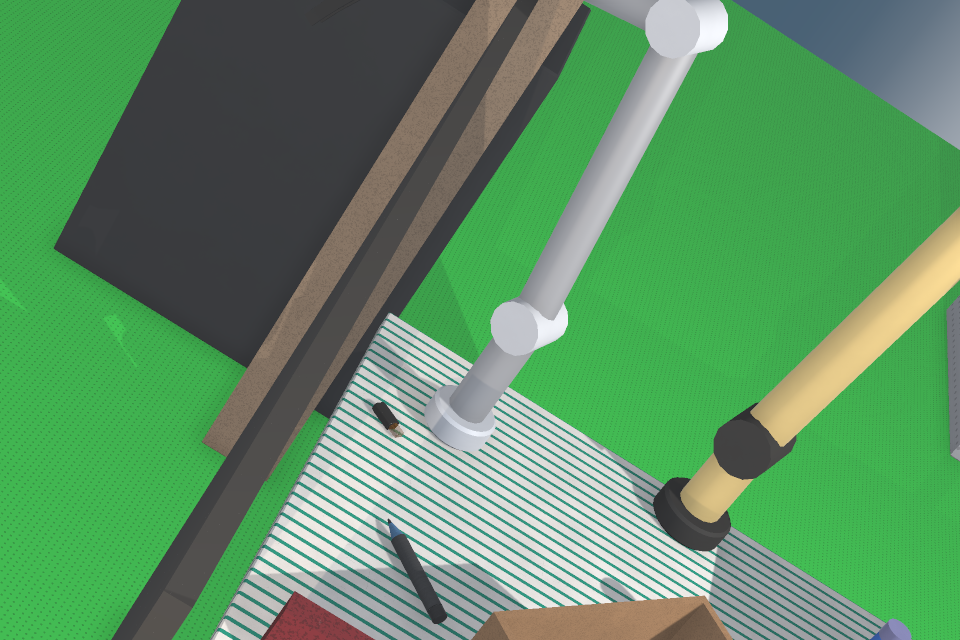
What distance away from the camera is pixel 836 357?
6.913 feet

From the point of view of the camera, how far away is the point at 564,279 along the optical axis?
80.40 inches

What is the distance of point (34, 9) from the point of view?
12.332 ft

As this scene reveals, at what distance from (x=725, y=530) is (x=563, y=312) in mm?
387

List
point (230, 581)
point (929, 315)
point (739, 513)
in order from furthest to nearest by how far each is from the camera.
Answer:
point (929, 315) → point (739, 513) → point (230, 581)

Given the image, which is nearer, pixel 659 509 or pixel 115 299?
pixel 659 509

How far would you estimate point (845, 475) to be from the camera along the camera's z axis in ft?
13.399

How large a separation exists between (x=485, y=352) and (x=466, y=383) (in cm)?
4.9

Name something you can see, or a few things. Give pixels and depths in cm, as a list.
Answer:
- plug (387,419): 211.7 cm

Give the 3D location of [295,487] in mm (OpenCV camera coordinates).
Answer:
(-202, 183, 1960)

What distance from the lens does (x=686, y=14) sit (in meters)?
1.868

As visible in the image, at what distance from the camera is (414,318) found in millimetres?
3641

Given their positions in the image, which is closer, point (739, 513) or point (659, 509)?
point (659, 509)

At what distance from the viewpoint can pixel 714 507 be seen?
2.247 metres

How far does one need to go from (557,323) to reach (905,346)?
2.868 metres

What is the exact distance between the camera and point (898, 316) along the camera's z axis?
2.059 m

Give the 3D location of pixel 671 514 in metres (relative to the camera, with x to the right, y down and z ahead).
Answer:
(0.240, 0.244, 2.252)

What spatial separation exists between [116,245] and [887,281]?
1566 mm
